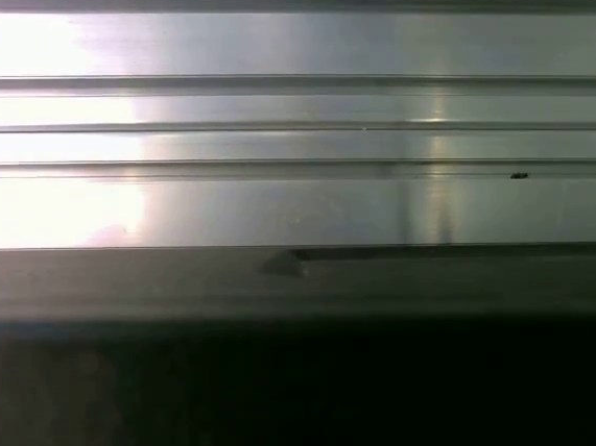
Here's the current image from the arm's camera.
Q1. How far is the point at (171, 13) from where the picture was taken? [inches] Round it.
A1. 8 inches.

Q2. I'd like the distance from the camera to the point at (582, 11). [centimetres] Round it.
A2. 20 centimetres.

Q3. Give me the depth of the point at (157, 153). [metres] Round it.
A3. 0.20 metres.

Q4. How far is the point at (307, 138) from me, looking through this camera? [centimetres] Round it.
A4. 20 centimetres.

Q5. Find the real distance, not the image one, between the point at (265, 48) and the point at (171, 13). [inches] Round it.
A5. 2 inches.

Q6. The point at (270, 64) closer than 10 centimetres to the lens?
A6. No.

